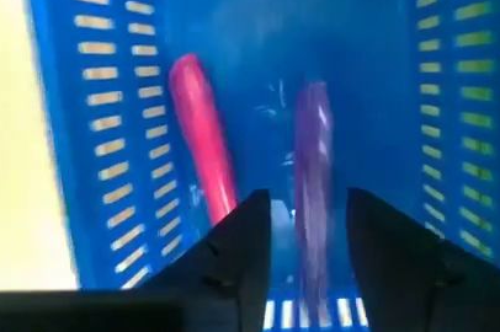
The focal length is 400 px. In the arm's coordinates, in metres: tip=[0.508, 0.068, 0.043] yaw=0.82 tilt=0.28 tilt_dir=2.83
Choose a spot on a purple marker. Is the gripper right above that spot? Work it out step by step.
Purple marker: pixel (313, 148)
Where the gripper would land: (314, 177)
Gap right in the picture ≈ 0.000 m
Gap up in the picture ≈ 0.011 m
Picture right, in the arm's axes = (cos(yaw), sin(yaw)) = (cos(0.82), sin(0.82)) = (0.682, 0.731)
Picture up, in the arm's axes = (-sin(yaw), cos(yaw)) = (-0.731, 0.682)
Move = gap right × picture right + gap up × picture up = 0.000 × (0.682, 0.731) + 0.011 × (-0.731, 0.682) = (-0.008, 0.008) m
New position = tip + move = (0.508, 0.068) + (-0.008, 0.008) = (0.500, 0.076) m
Distance to move = √((-0.008)² + 0.008²) = 0.011 m
Lined up (within 0.02 m)? 0.011 < 0.02, so yes
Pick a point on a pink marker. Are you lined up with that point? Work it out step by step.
Pink marker: pixel (202, 148)
Where the gripper would land: (314, 177)
Gap right in the picture ≈ -0.039 m
Gap up in the picture ≈ 0.011 m
Picture right, in the arm's axes = (cos(yaw), sin(yaw)) = (cos(0.82), sin(0.82)) = (0.682, 0.731)
Picture up, in the arm's axes = (-sin(yaw), cos(yaw)) = (-0.731, 0.682)
Move = gap right × picture right + gap up × picture up = -0.039 × (0.682, 0.731) + 0.011 × (-0.731, 0.682) = (-0.035, -0.021) m
New position = tip + move = (0.508, 0.068) + (-0.035, -0.021) = (0.473, 0.047) m
Distance to move = √((-0.035)² + (-0.021)²) = 0.041 m
Lined up (within 0.02 m)? 0.041 ≥ 0.02, so no
